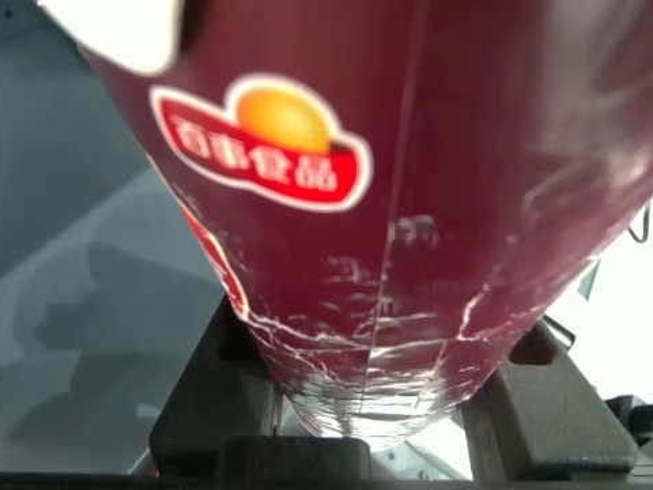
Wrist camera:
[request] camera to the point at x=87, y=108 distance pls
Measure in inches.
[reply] 12.0 inches
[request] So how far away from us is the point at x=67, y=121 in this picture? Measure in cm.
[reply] 29.5 centimeters
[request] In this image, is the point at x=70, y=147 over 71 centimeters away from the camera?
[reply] no
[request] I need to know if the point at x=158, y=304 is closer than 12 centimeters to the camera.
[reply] no
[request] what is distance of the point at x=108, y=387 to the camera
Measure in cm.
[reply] 22.2 centimeters
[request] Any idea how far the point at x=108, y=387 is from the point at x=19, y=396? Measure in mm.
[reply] 38 millimeters
